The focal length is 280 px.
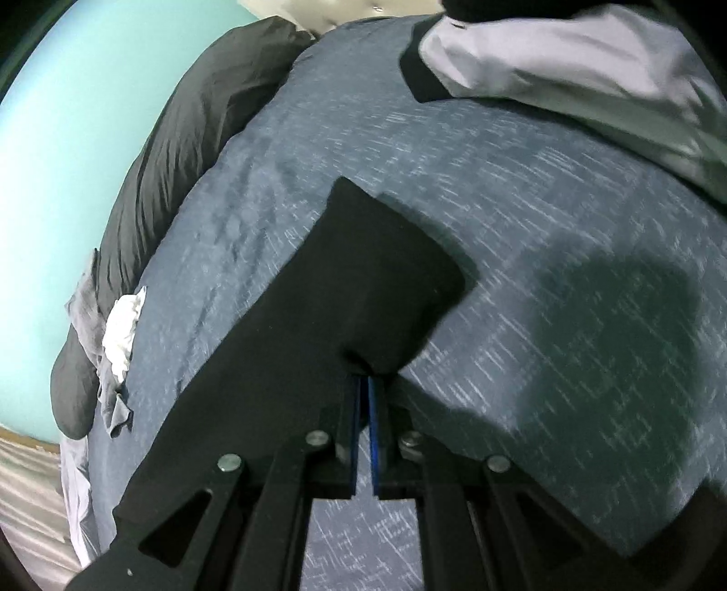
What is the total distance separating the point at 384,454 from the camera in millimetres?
72

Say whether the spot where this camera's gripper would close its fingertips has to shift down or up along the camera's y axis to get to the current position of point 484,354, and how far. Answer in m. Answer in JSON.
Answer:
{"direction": "up", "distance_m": 0.020}

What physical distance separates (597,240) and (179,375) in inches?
14.80

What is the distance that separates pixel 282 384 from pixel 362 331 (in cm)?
5.8

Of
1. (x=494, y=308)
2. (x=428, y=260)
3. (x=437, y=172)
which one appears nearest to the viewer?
(x=494, y=308)

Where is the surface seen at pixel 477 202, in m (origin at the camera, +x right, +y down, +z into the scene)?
(0.058, -0.055, 0.125)

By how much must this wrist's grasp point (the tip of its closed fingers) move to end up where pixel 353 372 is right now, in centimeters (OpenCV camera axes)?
(-0.6, -0.7, 0.3)

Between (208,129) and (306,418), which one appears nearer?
(306,418)

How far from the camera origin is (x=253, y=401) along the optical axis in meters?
0.156

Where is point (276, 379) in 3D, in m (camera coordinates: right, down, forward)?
(-0.050, 0.040, 0.155)

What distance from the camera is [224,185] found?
0.395 m

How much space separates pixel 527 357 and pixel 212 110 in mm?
740

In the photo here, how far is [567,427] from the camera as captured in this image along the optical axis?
71 mm

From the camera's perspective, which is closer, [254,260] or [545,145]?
[545,145]

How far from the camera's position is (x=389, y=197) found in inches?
6.66

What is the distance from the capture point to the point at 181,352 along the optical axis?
0.283 meters

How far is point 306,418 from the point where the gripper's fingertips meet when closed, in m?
0.037

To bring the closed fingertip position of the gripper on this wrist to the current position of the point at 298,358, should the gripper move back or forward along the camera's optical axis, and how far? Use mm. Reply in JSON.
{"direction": "forward", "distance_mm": 24}

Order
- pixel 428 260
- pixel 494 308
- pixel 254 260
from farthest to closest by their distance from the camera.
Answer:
1. pixel 254 260
2. pixel 428 260
3. pixel 494 308

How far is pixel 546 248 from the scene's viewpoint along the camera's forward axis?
0.096 metres

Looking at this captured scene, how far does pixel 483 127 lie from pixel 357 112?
16.5 cm

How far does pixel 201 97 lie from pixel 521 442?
2.582 feet

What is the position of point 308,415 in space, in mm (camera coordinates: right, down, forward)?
(-28, 54, 137)

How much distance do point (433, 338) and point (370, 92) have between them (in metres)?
0.291

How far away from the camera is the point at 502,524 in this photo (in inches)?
1.74

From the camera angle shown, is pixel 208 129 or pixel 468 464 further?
pixel 208 129

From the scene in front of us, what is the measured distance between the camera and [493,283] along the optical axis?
0.354ft
